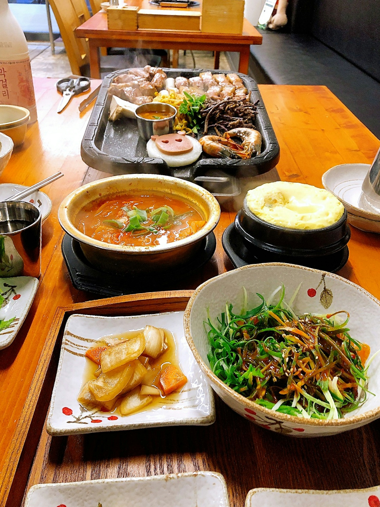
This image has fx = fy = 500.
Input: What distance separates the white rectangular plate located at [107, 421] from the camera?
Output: roughly 41.9 cm
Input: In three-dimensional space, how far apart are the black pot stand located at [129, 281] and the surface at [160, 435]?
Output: roughly 17.6 cm
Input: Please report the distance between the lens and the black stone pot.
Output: roughly 54.3 cm
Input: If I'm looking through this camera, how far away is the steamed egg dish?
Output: roughly 57.9 cm
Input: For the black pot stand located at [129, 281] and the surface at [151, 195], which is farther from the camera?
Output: the surface at [151, 195]
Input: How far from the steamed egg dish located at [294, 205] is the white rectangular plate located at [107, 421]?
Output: roughly 31.8 cm
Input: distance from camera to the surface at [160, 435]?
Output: roughly 43.1 cm
